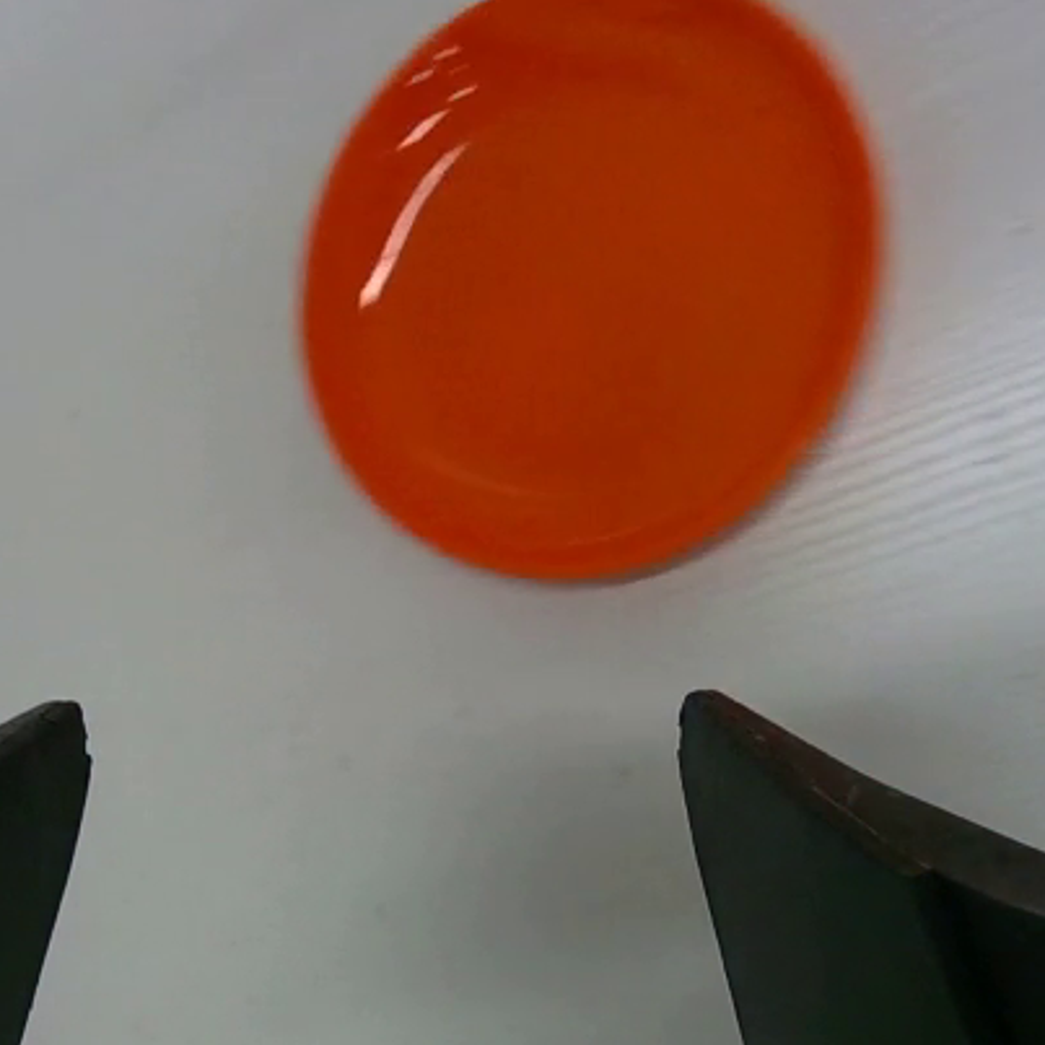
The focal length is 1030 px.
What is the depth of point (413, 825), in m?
0.291
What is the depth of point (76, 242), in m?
0.351
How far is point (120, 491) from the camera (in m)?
0.343
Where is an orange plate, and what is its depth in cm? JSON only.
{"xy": [595, 268], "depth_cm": 25.6}
